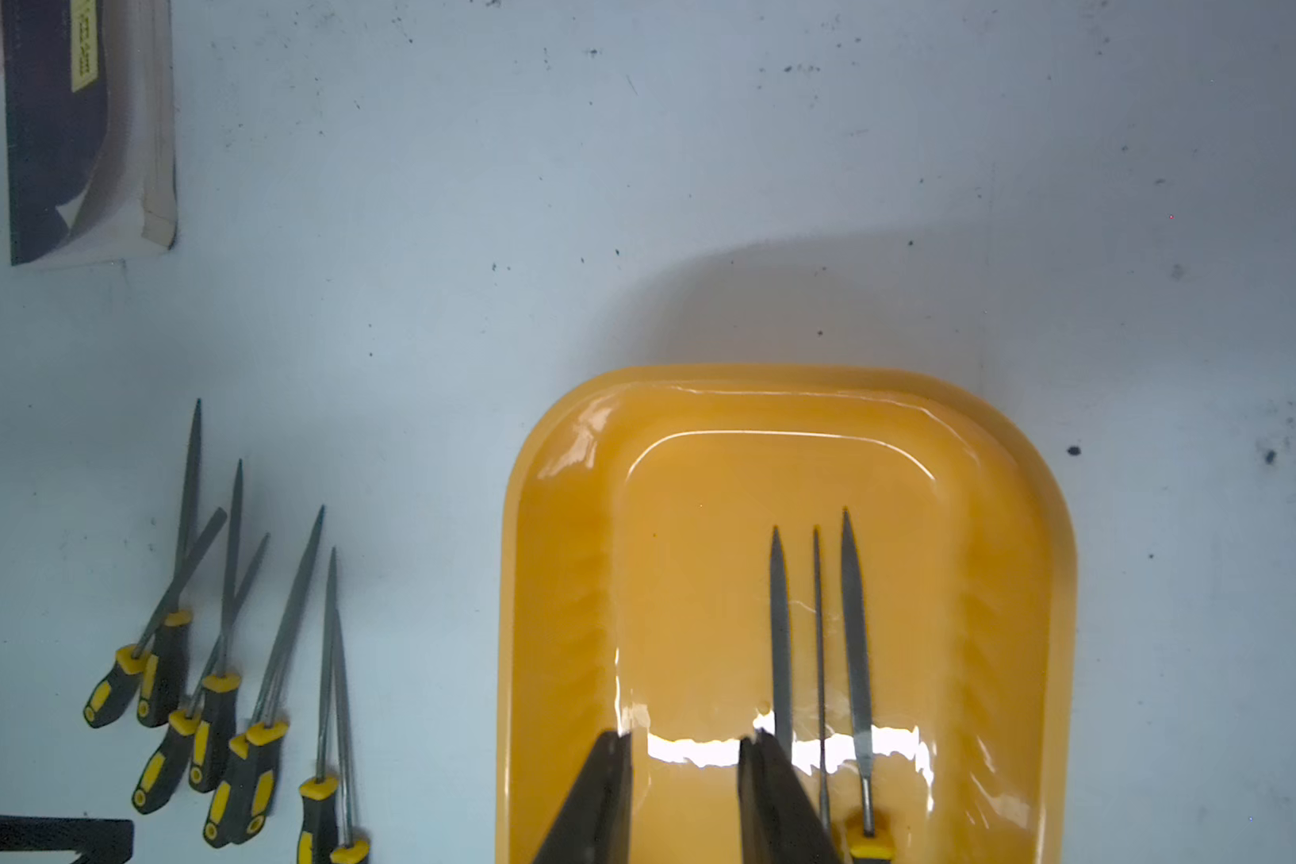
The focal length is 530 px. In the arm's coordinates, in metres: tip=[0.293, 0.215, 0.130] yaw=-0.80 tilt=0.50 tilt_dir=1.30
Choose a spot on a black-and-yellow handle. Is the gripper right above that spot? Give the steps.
Black-and-yellow handle: pixel (165, 673)
Where the gripper would land: (757, 578)
Gap right in the image ~ -0.326 m
Gap up in the image ~ -0.072 m
Image right, in the arm's axes = (cos(yaw), sin(yaw)) = (cos(-0.80), sin(-0.80)) = (0.697, -0.717)
Image up, in the arm's axes = (-sin(yaw), cos(yaw)) = (0.717, 0.697)
Move = gap right * image right + gap up * image up = -0.326 * (0.697, -0.717) + (-0.072) * (0.717, 0.697) = (-0.279, 0.184) m
Goal = tip + move = (0.293, 0.215) + (-0.279, 0.184) = (0.014, 0.399) m
Length of the move = sqrt((-0.279)**2 + 0.184**2) = 0.334 m
Lined up (within 0.02 m)? 0.334 >= 0.02, so no
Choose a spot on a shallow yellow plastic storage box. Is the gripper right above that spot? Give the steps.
Shallow yellow plastic storage box: pixel (662, 471)
Where the gripper would land: (757, 578)
Gap right in the image ~ -0.041 m
Gap up in the image ~ 0.040 m
Image right, in the arm's axes = (cos(yaw), sin(yaw)) = (cos(-0.80), sin(-0.80)) = (0.697, -0.717)
Image up, in the arm's axes = (-sin(yaw), cos(yaw)) = (0.717, 0.697)
Move = gap right * image right + gap up * image up = -0.041 * (0.697, -0.717) + 0.040 * (0.717, 0.697) = (0.000, 0.057) m
Goal = tip + move = (0.293, 0.215) + (0.000, 0.057) = (0.293, 0.272) m
Length of the move = sqrt(0.000**2 + 0.057**2) = 0.057 m
Lined up (within 0.02 m)? 0.057 >= 0.02, so no
